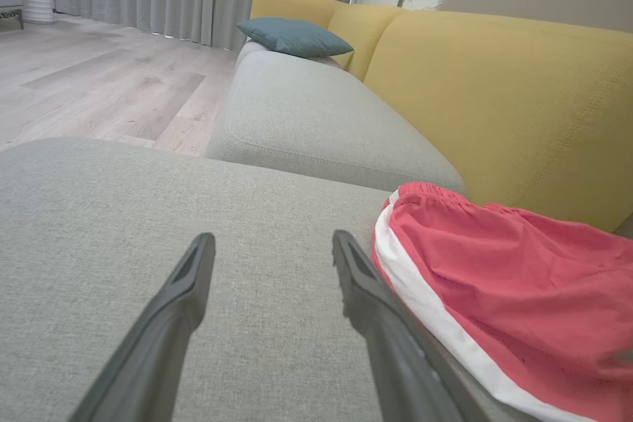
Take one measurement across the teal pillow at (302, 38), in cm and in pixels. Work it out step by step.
True span ≈ 63.9 cm
Edges: (239, 24), (352, 50)
Apparent span = √((352 - 239)² + (50 - 24)²) = 116 px
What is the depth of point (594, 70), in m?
0.479
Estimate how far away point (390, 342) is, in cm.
6.7
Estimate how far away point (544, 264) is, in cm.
25.8
